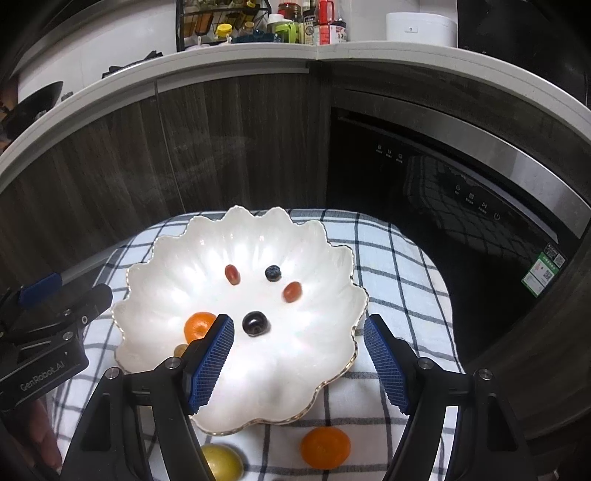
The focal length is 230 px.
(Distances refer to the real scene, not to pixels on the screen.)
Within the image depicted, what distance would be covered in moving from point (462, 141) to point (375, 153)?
207 millimetres

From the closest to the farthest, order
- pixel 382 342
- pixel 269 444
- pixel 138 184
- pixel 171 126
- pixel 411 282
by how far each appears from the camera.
pixel 382 342
pixel 269 444
pixel 411 282
pixel 171 126
pixel 138 184

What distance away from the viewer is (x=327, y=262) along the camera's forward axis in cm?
27.6

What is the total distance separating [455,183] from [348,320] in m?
0.294

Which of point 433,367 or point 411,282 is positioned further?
point 411,282

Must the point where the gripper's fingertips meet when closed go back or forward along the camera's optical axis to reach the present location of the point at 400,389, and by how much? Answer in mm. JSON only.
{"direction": "back", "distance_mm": 63}

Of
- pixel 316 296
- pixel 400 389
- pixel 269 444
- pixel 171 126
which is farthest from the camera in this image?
pixel 171 126

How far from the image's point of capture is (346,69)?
14.85 inches

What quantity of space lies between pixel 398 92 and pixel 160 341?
540 millimetres

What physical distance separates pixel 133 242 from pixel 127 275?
0.189 metres

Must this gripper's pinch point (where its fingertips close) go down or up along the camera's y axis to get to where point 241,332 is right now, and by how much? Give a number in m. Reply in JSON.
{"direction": "down", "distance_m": 0.053}

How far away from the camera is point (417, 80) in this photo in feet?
0.863

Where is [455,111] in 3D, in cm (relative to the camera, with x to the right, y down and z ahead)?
(24.5, -22.3, 23.8)

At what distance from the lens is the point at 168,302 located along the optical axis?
264mm

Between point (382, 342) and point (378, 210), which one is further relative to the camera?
point (378, 210)

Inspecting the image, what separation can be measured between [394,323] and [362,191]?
0.365 metres

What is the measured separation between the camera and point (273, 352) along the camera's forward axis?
0.232 metres

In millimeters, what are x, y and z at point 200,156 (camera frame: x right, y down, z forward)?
(-222, -224, 447)

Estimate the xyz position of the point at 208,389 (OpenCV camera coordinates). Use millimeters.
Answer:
(-37, 55, 76)

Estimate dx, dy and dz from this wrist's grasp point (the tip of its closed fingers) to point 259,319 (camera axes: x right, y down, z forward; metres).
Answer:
(-0.043, 0.032, 0.109)

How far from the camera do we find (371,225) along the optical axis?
1.285 ft

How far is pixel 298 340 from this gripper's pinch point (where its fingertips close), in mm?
127

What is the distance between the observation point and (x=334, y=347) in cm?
20.5

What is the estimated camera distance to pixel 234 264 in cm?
31.9

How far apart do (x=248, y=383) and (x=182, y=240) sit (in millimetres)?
211

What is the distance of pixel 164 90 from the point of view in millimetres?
306

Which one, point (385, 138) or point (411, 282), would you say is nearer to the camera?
point (411, 282)
